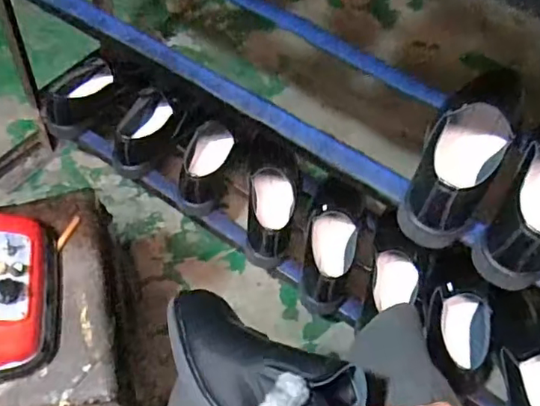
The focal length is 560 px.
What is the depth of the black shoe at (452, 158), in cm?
65.5
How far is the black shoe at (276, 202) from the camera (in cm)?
95.3
